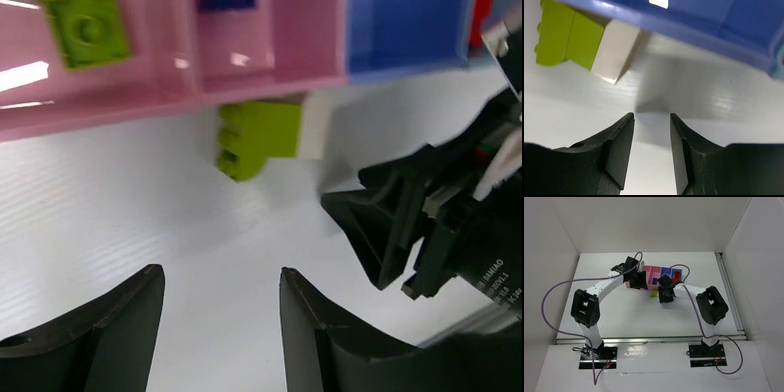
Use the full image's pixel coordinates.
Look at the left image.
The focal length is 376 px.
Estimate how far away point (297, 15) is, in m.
0.20
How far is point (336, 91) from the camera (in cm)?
26.0
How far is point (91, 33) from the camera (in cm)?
17.8
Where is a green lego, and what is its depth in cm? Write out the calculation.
Location: (86, 30)
Endpoints: (54, 36), (121, 20)
Size in the image = sqrt((121 - 54)^2 + (36 - 20)^2) = 69 px
Actual size: about 3.2 cm
Distance = focal length * actual size / size in the image = 376 * 3.2 / 69 = 17.4 cm
